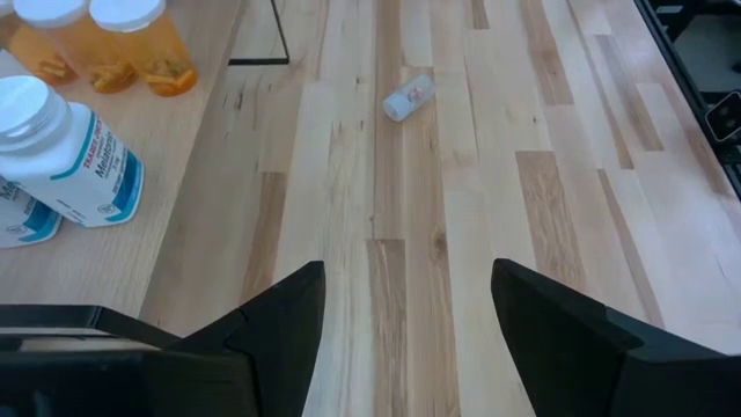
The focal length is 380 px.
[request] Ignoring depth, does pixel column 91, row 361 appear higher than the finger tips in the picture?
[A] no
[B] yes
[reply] [A] no
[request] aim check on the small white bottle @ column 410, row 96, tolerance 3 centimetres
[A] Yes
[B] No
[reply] [B] No
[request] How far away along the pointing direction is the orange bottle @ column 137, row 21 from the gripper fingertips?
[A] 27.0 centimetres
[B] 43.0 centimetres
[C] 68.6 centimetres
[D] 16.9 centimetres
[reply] [D] 16.9 centimetres
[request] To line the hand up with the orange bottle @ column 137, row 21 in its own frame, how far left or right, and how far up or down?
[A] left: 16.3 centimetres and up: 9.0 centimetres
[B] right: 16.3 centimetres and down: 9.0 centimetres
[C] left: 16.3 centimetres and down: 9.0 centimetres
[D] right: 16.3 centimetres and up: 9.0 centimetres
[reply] [A] left: 16.3 centimetres and up: 9.0 centimetres
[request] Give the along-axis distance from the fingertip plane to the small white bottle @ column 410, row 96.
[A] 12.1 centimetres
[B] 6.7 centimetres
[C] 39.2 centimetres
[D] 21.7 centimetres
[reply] [C] 39.2 centimetres
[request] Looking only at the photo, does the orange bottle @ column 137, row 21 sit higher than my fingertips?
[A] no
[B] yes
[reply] [B] yes
